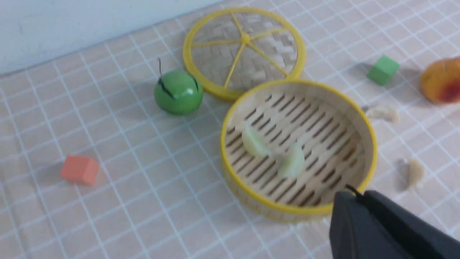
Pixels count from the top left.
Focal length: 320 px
the green ball distance from lens (cm): 48.9
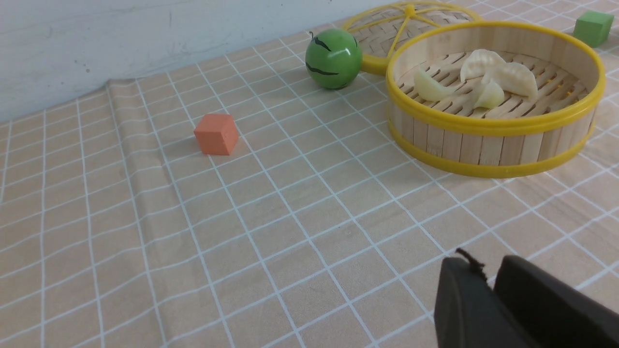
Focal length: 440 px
the green ball distance from lens (cm): 55.7
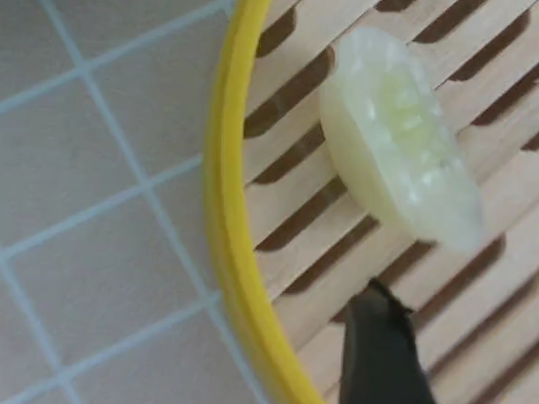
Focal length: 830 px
the pale green dumpling at (405,175) distance from lens (cm): 19.3
